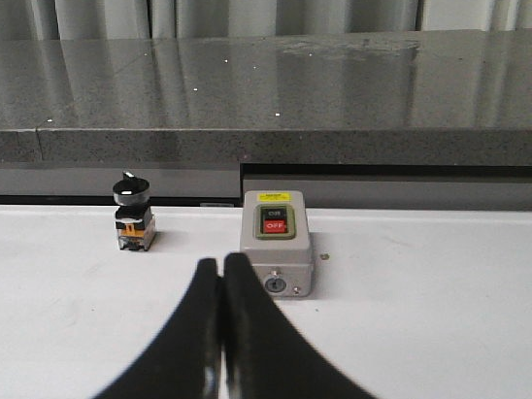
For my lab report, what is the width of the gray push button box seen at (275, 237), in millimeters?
55
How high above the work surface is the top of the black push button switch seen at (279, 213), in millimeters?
52
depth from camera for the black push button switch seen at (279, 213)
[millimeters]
421
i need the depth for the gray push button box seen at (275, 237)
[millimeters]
388
